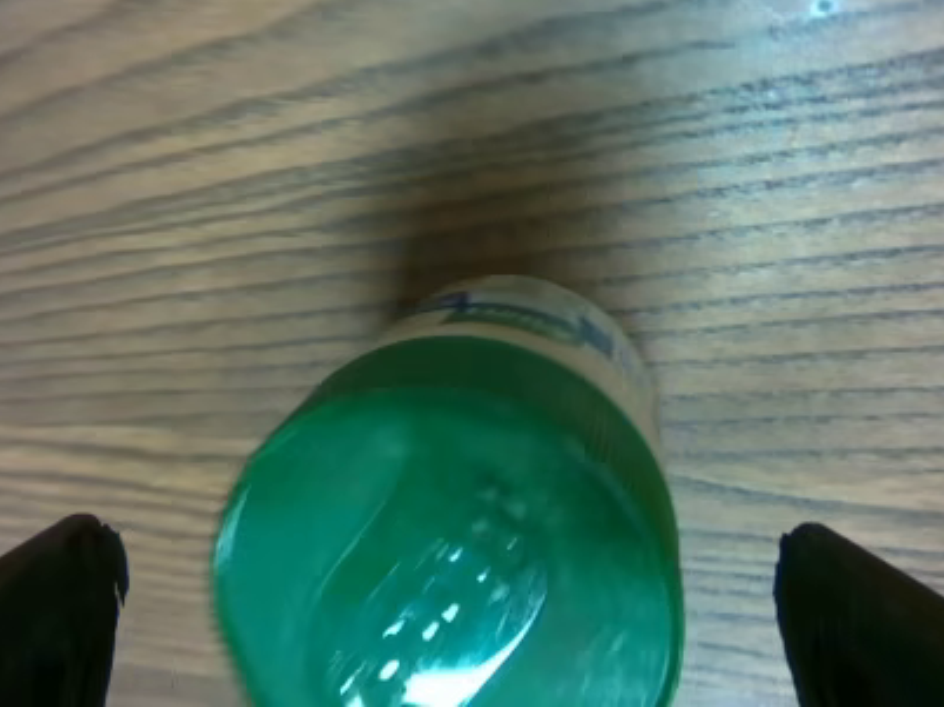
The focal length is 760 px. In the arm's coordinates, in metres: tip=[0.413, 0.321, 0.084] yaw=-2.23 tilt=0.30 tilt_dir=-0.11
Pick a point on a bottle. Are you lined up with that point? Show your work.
Bottle: at (449, 562)
Spot straight below the gripper: (463, 560)
Gap right in the picture ≈ -0.001 m
Gap up in the picture ≈ 0.000 m
Picture right, in the arm's axes = (cos(yaw), sin(yaw)) = (cos(-2.23), sin(-2.23)) = (-0.612, -0.790)
Picture up, in the arm's axes = (-sin(yaw), cos(yaw)) = (0.790, -0.612)
Move = gap right × picture right + gap up × picture up = -0.001 × (-0.612, -0.790) + 0.000 × (0.790, -0.612) = (0.001, 0.001) m
Target = tip + move = (0.413, 0.321) + (0.001, 0.001) = (0.414, 0.322) m
Distance to move = √(0.001² + 0.001²) = 0.001 m
Lined up (within 0.02 m)? 0.001 < 0.02, so yes
